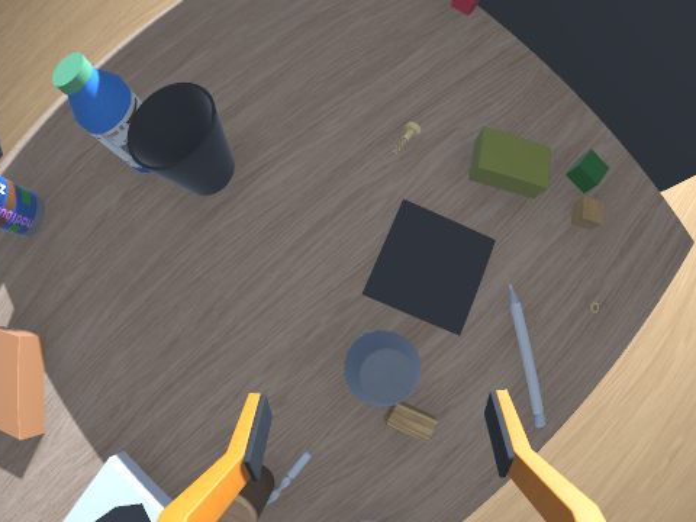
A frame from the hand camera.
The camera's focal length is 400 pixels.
> I wonder if the tile at (429, 267) is further away from the camera than the bottle at (382, 367). (yes/no)
Yes.
> Is the pen at (527, 360) or point (548, 21) the nearer one?
The pen at (527, 360).
> Is the cup at (179, 135) less than 62 cm away from where the picture was taken? (yes/no)
Yes.
> Where along the depth axis is the cylinder at (250, 499), counting from the camera?
25 cm.
> Which has the lower depth value, the block at (411, 421) or the bolt at (411, 131)?
The block.
> Point (685, 514) and point (331, 96): which is further from the camera?
Point (685, 514).
